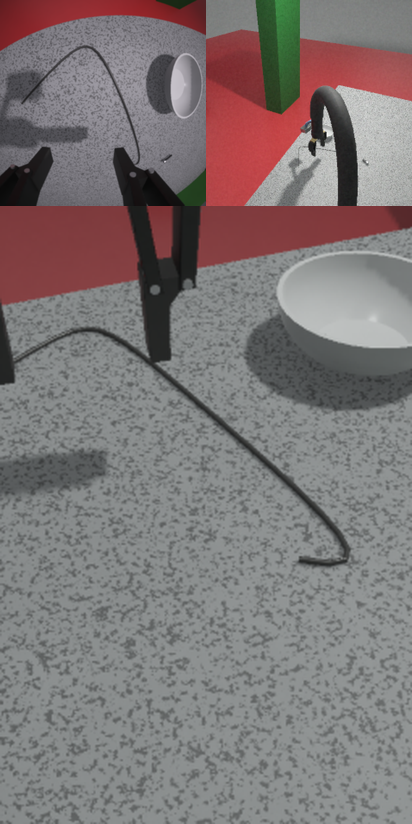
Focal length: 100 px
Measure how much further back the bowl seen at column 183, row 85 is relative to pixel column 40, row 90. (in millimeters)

40 mm

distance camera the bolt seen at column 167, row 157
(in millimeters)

207 mm

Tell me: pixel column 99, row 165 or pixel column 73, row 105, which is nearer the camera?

pixel column 73, row 105

